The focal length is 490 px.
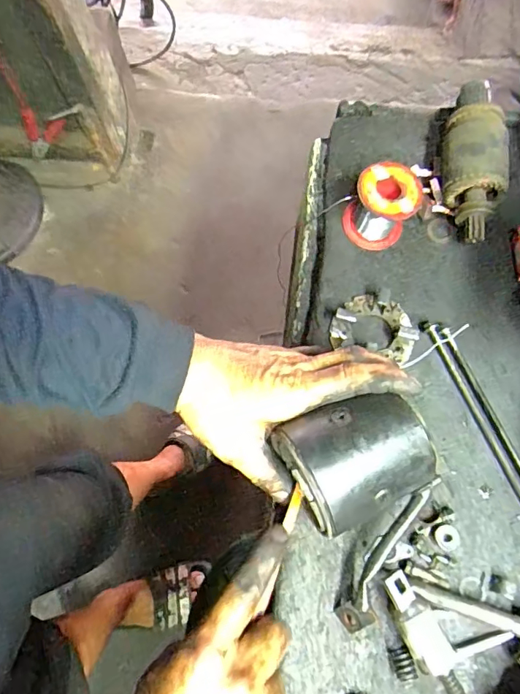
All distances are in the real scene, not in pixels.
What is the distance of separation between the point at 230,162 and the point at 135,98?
339 mm

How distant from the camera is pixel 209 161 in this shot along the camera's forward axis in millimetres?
1449

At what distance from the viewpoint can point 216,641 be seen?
10.92 inches

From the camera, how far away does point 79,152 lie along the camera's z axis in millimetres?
1320

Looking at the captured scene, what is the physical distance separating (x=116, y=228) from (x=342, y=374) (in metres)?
1.24

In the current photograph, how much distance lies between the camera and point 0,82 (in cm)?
113.2

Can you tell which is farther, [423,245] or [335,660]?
[423,245]

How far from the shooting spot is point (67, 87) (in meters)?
1.12

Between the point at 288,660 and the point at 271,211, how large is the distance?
4.000 feet

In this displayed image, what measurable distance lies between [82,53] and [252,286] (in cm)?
64.3

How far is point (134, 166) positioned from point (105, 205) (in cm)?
14.0

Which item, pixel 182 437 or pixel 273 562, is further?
pixel 182 437

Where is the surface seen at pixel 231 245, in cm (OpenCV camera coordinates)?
(-7.9, -28.6, 136.4)

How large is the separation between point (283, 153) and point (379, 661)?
1.33 meters

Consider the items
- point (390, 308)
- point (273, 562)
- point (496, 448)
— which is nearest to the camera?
point (273, 562)

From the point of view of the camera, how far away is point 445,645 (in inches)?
12.59

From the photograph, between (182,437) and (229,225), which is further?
(229,225)

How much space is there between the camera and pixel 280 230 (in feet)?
4.43

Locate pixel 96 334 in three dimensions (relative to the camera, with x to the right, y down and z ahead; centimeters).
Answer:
(-10.6, -0.8, 31.5)

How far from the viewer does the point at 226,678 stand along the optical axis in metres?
0.27

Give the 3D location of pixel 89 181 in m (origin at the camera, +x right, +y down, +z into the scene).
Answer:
(-0.484, -0.470, 1.381)

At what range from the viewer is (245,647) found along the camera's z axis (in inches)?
11.32

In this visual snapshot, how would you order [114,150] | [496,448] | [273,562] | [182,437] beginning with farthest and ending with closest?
[114,150], [182,437], [496,448], [273,562]
